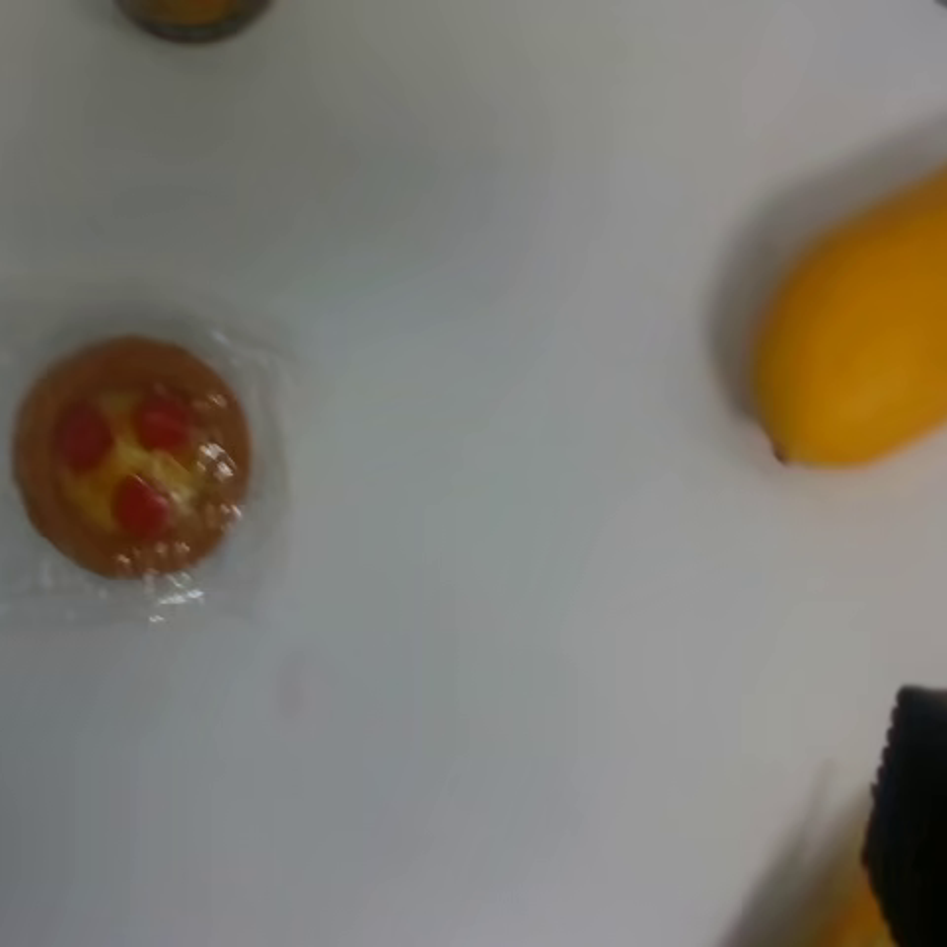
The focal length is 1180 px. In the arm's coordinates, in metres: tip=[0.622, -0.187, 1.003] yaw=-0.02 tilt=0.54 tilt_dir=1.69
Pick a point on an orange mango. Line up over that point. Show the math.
Orange mango: pixel (888, 316)
Where the gripper would land: (442, 696)
Error right in the picture: about 0.121 m
Error up in the picture: about 0.101 m
Picture right, in the arm's axes = (cos(yaw), sin(yaw)) = (cos(-0.02), sin(-0.02)) = (1.000, -0.020)
Picture up, in the arm's axes = (-sin(yaw), cos(yaw)) = (0.020, 1.000)
Move = error right * picture right + error up * picture up = 0.121 * (1.000, -0.020) + 0.101 * (0.020, 1.000) = (0.123, 0.099) m
New position = tip + move = (0.622, -0.187) + (0.123, 0.099) = (0.745, -0.088) m
Distance to move = sqrt(0.123^2 + 0.099^2) = 0.158 m
Lined up before the move (within 0.02 m)? 0.158 >= 0.02, so no
